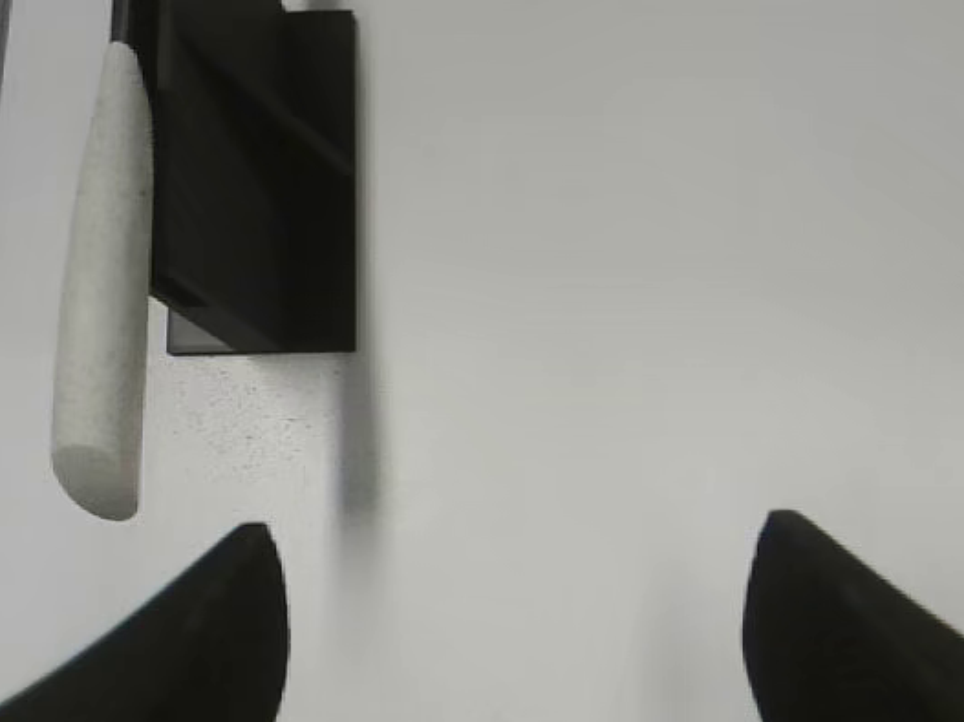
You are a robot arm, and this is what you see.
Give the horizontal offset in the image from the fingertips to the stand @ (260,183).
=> 4 in to the left.
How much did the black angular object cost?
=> The photo doesn't show its price, so I can't tell.
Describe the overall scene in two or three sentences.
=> A mostly bare, pale grey surface fills the view, with a black angular object at the upper left and a long, whitish rounded piece beside it. Small dark specks are scattered on the surface near the black object. Two dark, blurry gripper fingers reach in from the bottom corners.
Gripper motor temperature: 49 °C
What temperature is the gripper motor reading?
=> 49 °C
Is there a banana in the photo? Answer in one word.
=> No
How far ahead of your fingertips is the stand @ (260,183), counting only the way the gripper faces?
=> Around 10 in.
